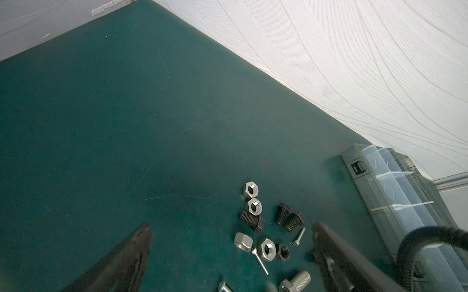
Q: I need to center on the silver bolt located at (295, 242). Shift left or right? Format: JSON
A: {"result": "right"}
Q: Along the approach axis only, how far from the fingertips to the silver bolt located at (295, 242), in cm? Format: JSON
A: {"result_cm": 10.4}
